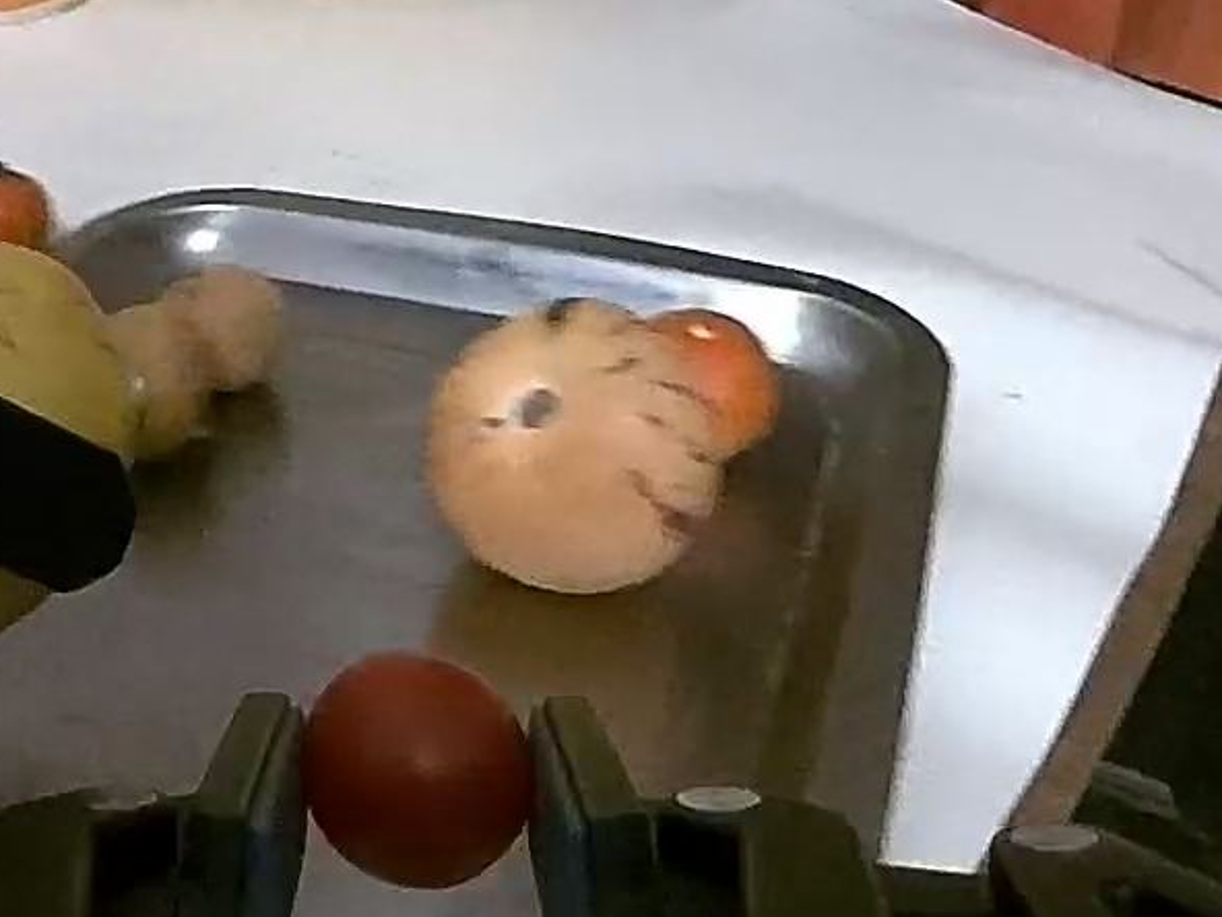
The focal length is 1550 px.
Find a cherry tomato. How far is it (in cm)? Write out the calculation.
Position in the image: (415, 754)
Endpoints: (417, 653), (417, 889)
Apparent size = 889 − 653 = 236 px
Actual size ≈ 2.1 cm
Distance from the camera = focal length × actual size ÷ apparent size = 1550 × 2.1 ÷ 236 = 13.8 cm
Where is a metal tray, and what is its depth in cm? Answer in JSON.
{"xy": [290, 550], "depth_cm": 28.0}
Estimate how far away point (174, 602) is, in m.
0.27
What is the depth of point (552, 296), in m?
0.36
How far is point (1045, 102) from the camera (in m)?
0.50
